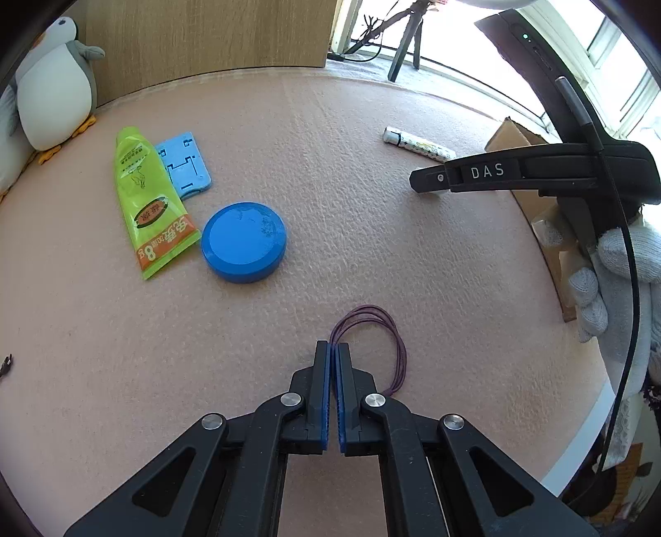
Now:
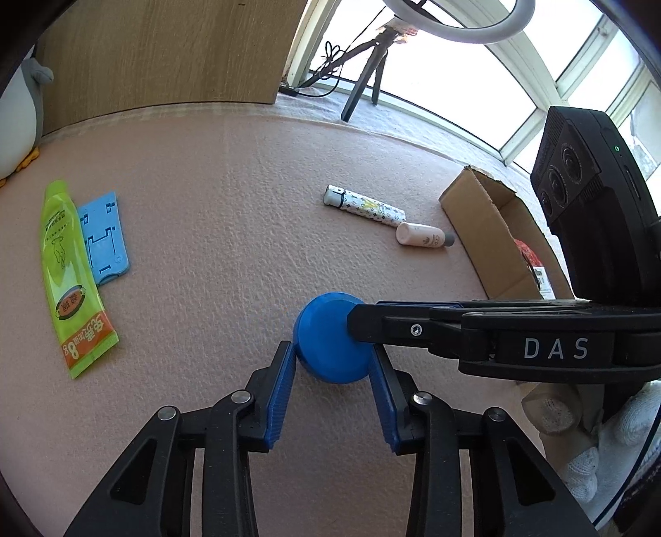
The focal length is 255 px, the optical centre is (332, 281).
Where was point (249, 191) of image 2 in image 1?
[317, 129]
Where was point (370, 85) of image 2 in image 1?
[410, 51]
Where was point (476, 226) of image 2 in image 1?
hidden
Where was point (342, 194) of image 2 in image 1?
[399, 134]
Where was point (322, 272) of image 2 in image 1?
[388, 191]
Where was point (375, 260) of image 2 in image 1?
hidden
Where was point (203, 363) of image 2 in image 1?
[285, 255]
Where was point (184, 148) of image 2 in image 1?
[250, 100]
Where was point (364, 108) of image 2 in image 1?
[407, 72]
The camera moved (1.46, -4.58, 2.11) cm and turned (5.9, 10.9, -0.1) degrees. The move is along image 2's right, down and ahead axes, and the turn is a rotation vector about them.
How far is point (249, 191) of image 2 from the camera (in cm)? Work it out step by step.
In image 1: (317, 129)
Lens distortion: too large to triangulate
Depth ≈ 19.5 cm
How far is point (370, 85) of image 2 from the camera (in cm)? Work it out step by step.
In image 1: (410, 51)
Lens distortion: too large to triangulate
Depth ≈ 46.2 cm
